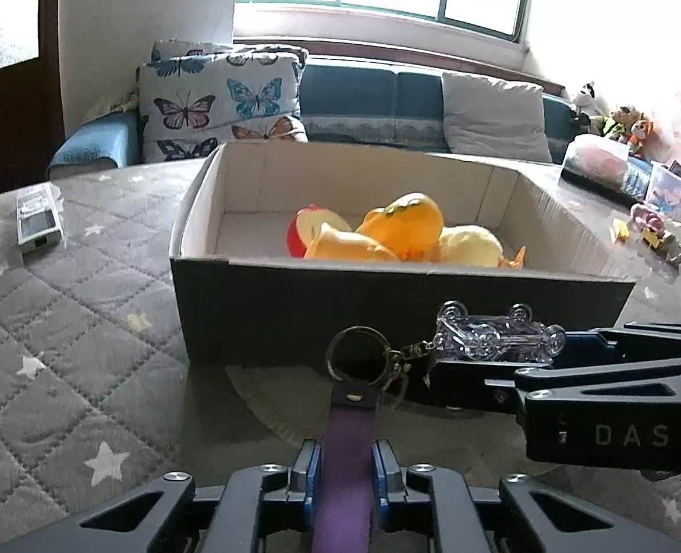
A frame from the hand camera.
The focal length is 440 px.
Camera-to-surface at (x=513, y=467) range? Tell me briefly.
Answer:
Maybe 0.6 feet.
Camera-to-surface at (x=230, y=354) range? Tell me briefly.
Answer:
Maybe 0.8 feet.
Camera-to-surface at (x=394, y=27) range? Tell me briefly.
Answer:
Maybe 7.9 feet.
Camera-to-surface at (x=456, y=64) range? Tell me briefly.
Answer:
Maybe 7.6 feet.
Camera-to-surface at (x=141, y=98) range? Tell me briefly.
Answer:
Maybe 4.6 feet.
